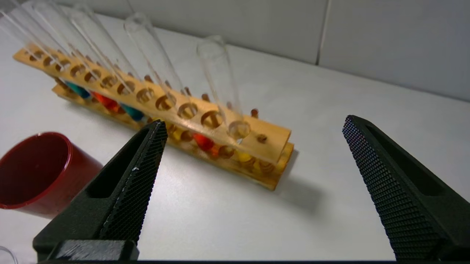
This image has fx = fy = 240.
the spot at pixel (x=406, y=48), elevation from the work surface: 61 mm
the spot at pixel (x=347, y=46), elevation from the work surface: 46 mm
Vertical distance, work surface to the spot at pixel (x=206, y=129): 86 mm
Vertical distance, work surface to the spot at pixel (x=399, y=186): 190 mm
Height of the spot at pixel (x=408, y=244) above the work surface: 182 mm
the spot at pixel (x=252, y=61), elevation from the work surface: 0 mm
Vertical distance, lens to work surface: 275 mm
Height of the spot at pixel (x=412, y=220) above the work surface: 189 mm
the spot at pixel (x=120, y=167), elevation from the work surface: 196 mm
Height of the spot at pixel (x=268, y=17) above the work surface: 67 mm
